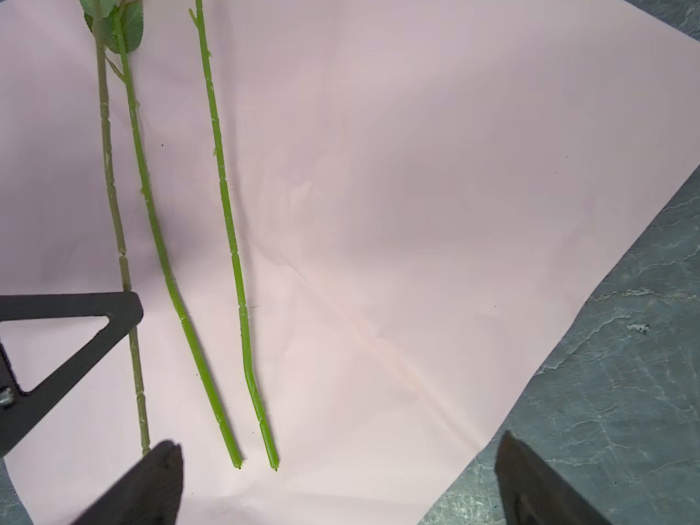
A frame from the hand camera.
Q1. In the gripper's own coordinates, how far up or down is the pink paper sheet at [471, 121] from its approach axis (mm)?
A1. 49 millimetres up

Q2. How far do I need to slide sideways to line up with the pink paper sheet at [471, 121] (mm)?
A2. 90 millimetres to the right

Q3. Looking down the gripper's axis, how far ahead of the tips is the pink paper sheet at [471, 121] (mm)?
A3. Around 189 millimetres

